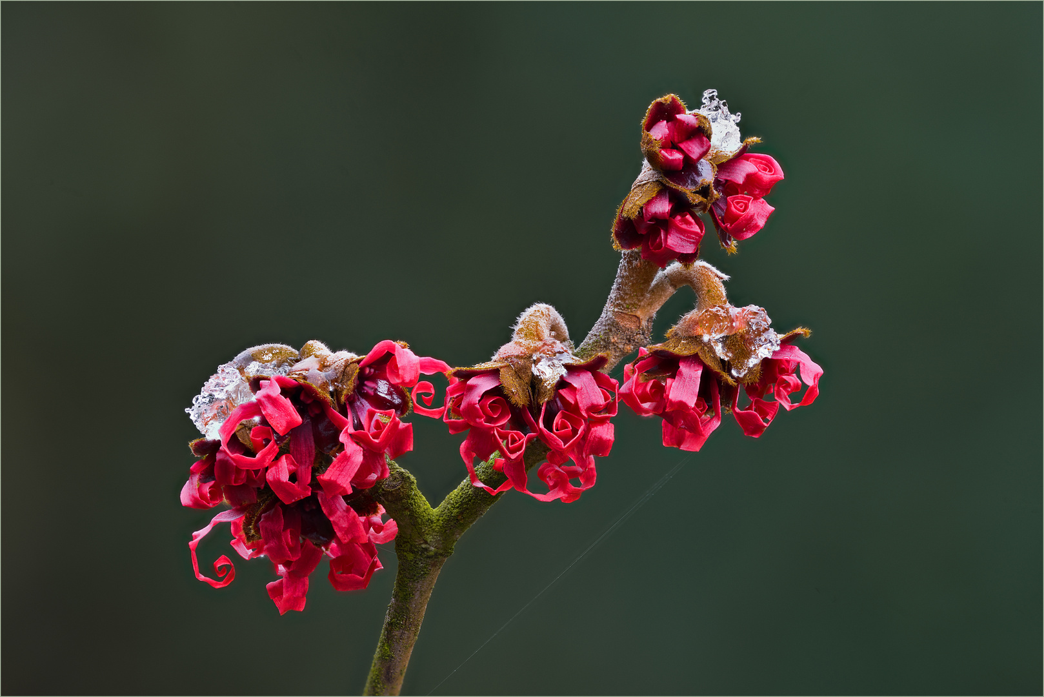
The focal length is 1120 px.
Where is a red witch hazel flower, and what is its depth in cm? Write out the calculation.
Pixel: (304, 458)
Edges: (224, 585), (379, 343)
Span in pixels = √((379 - 224)² + (585 - 343)²) = 287 px
Physical span ≈ 2.1 cm
Depth = focal length × physical span / span in pixels = 1120 × 2.1 / 287 = 8.2 cm
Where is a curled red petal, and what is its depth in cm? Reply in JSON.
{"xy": [222, 560], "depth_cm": 8.7}
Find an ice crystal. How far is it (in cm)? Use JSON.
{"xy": [219, 399], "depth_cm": 8.1}
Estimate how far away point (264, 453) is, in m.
0.077
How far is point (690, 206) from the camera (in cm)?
8.2
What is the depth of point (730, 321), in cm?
8.1
